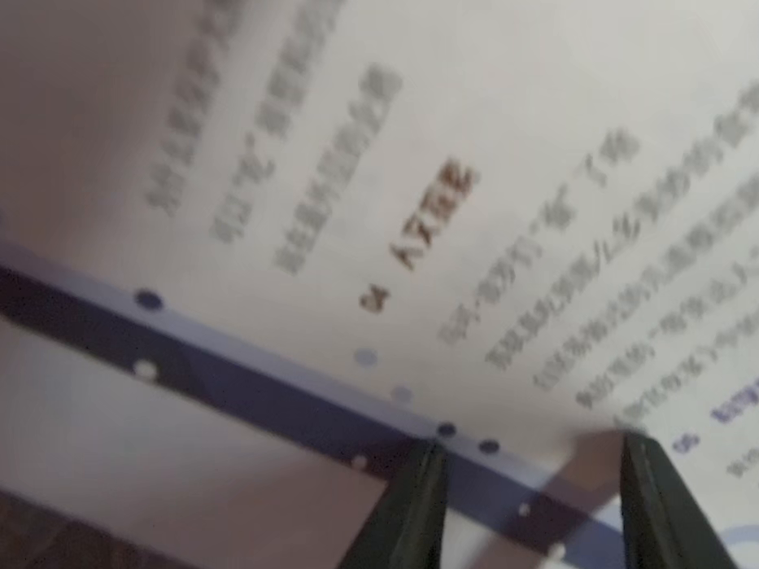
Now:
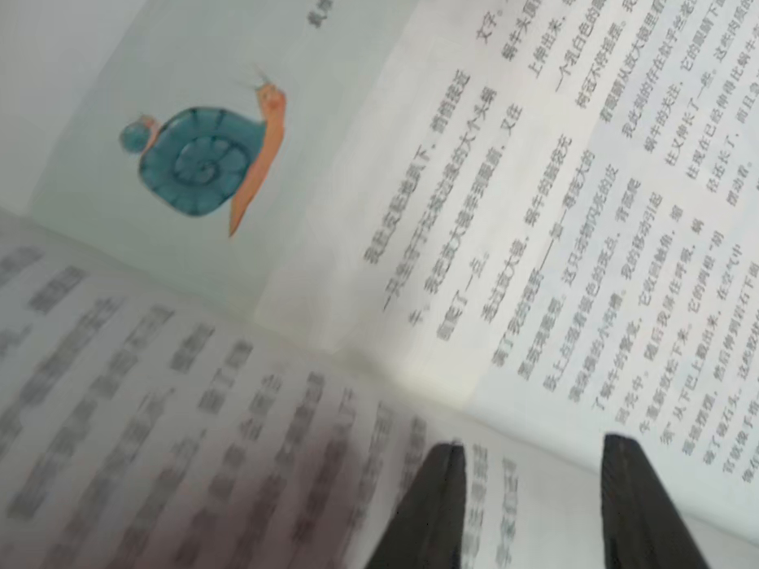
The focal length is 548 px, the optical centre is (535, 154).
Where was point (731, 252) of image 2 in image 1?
out of view
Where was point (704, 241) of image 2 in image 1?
out of view
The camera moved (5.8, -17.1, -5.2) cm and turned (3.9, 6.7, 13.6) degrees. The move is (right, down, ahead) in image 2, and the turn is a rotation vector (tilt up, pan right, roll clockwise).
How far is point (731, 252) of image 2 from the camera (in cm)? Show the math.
Match in image 1: out of view, so can't triangulate
Depth ≈ 17.3 cm
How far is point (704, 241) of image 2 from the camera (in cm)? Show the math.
Match in image 1: out of view, so can't triangulate
Depth ≈ 17.0 cm
